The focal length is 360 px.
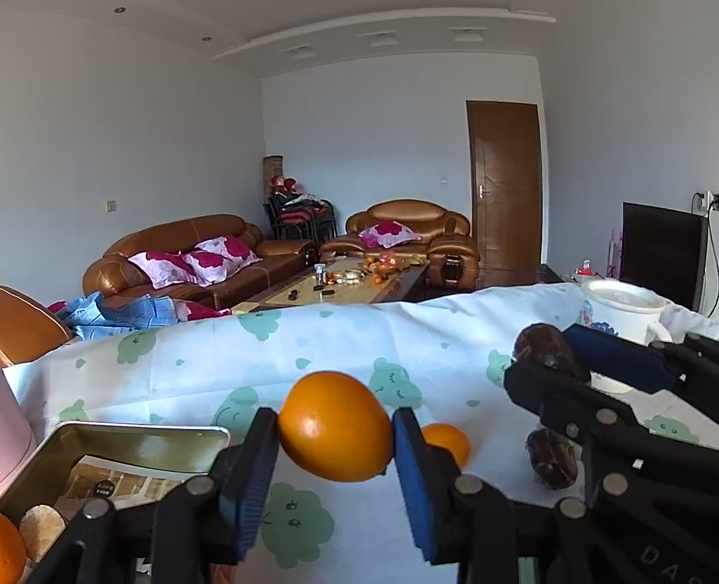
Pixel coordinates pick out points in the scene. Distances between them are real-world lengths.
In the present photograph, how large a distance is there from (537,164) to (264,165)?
343.3 cm

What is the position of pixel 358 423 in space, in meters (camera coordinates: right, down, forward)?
(0.000, 0.039, 0.102)

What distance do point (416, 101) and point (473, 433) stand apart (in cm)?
440.7

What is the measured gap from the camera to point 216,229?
10.410 ft

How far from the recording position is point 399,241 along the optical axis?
11.306ft

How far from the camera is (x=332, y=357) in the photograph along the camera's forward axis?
0.334 meters

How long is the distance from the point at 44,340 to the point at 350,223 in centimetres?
345.9

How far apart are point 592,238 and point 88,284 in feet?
13.264

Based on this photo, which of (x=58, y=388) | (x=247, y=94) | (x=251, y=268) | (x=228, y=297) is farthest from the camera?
(x=247, y=94)

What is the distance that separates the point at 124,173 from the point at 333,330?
2.950 m

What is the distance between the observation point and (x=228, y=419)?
0.271 meters

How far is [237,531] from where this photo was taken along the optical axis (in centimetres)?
6.1

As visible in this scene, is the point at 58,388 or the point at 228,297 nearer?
the point at 58,388

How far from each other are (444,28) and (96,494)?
4.308 m

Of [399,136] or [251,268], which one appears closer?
[251,268]

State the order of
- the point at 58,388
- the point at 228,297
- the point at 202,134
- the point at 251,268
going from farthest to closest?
the point at 202,134, the point at 251,268, the point at 228,297, the point at 58,388

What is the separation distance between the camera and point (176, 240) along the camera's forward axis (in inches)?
104.27

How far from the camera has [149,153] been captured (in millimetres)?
2609

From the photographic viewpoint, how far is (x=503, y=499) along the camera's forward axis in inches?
2.67

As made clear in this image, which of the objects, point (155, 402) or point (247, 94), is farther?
point (247, 94)

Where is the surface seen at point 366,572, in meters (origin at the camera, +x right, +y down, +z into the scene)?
(0.006, 0.145, 0.144)

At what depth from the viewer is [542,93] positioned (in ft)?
11.220

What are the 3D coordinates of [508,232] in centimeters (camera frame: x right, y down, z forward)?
(180.2, -75.0, 402.9)
